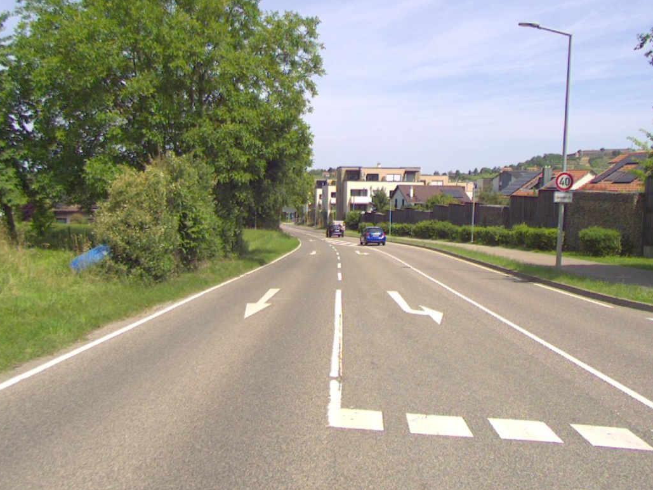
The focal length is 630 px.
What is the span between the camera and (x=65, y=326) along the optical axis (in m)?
7.99

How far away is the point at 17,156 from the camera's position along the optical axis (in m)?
20.9

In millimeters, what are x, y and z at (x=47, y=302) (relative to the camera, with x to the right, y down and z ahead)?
(-4414, 874, 9643)

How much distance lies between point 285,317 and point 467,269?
1449 cm

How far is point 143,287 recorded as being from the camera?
12.4 meters

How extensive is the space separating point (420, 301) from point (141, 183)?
681 cm

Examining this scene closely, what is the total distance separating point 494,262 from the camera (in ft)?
83.1

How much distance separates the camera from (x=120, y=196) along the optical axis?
558 inches

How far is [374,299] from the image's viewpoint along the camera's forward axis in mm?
12958

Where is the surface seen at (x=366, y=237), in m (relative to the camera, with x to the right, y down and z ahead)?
(3.11, -0.57, 51.04)

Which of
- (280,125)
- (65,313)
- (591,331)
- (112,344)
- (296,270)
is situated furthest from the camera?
(280,125)

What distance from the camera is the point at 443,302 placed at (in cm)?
1273

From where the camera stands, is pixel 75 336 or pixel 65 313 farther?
pixel 65 313

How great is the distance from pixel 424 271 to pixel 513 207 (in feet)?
89.2

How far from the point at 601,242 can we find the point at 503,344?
23965 millimetres

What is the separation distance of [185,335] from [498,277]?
557 inches

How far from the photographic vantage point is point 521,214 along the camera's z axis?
44.9m

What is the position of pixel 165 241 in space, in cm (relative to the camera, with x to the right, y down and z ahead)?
(-358, -8, 1378)

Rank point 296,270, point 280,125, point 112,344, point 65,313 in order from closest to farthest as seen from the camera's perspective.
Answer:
point 112,344 < point 65,313 < point 296,270 < point 280,125

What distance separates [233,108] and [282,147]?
2168mm

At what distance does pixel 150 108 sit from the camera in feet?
65.2

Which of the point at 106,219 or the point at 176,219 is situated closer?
the point at 106,219

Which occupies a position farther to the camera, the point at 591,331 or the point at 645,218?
the point at 645,218
